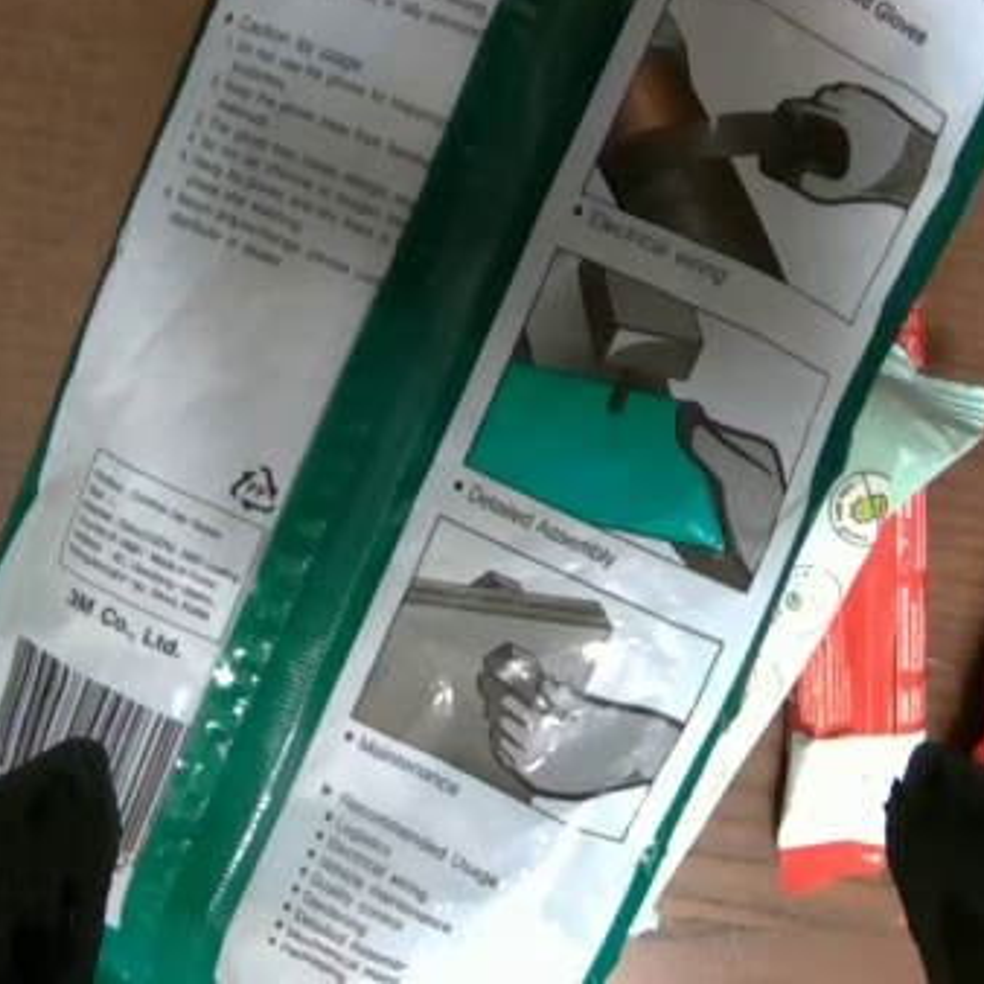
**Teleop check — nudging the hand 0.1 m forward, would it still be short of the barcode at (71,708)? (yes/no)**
no

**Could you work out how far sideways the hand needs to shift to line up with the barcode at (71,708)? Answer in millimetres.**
72 mm to the left

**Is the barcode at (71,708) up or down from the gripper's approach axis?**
down

